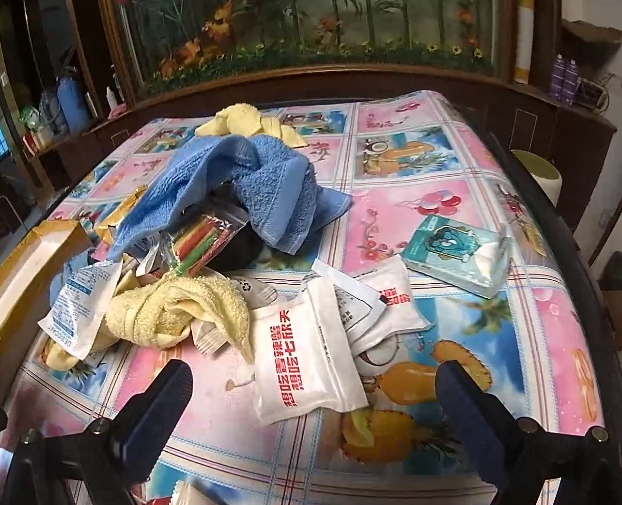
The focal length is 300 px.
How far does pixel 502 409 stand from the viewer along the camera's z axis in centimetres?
6.7

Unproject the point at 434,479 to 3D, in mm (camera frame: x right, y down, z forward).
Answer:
(73, 131, 126)

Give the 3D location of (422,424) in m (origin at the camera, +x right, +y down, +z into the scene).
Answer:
(0.070, 0.105, 0.154)

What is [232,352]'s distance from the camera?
0.209m

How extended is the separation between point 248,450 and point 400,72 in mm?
1293

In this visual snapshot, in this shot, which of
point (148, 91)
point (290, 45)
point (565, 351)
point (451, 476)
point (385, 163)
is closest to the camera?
point (451, 476)

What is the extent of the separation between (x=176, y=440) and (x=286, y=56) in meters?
1.356

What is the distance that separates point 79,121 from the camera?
1218 millimetres

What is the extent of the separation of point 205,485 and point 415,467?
13.2 centimetres

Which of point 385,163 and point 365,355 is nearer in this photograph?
point 365,355

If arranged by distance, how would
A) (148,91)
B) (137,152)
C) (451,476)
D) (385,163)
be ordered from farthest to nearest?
(148,91)
(137,152)
(385,163)
(451,476)

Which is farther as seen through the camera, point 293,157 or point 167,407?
point 293,157

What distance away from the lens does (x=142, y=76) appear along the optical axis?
1.127 meters

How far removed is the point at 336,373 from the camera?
178mm

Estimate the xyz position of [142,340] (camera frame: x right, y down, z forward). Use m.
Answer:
(-0.124, 0.062, 0.187)

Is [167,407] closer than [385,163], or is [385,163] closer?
[167,407]

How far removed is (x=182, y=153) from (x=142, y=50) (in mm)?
1428

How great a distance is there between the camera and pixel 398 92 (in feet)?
3.578

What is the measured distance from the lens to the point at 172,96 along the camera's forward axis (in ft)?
3.835

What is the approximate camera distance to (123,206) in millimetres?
261

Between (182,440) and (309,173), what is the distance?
0.215 meters

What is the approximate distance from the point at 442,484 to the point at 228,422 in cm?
14.2

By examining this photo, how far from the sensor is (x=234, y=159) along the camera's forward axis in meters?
0.202
